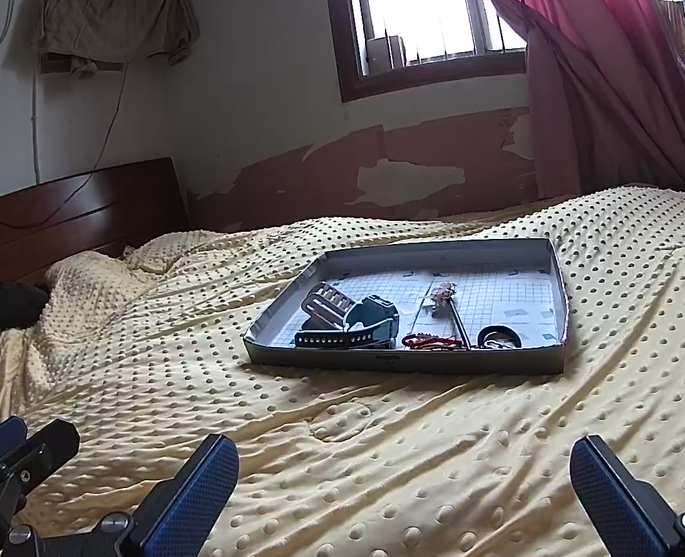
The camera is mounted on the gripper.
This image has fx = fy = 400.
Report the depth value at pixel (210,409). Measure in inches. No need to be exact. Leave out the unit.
14
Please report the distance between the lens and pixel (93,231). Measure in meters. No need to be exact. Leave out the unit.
1.28
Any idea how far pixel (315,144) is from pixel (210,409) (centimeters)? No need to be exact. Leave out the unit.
123
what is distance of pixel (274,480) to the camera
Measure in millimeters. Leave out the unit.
262
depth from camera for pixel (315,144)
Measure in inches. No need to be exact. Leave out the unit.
56
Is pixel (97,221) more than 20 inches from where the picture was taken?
Yes.
